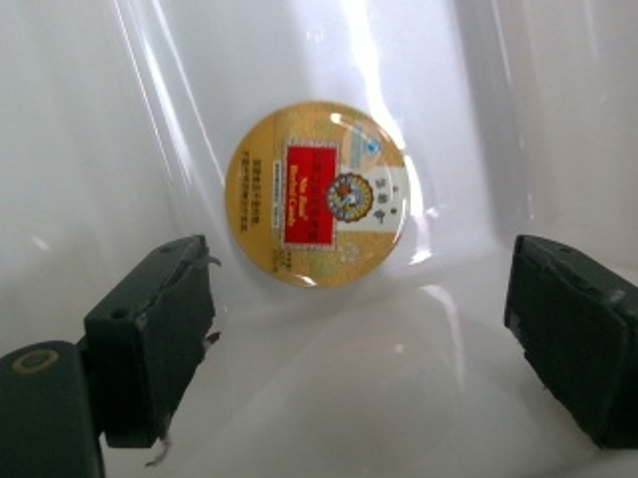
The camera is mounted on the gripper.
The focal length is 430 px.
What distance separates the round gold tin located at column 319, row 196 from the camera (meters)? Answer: 0.156
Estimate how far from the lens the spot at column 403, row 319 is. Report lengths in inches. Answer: 7.5
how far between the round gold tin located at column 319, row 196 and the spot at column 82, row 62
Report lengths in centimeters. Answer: 11.1
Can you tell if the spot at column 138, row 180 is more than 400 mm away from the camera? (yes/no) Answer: No
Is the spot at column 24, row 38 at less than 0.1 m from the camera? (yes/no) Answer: No
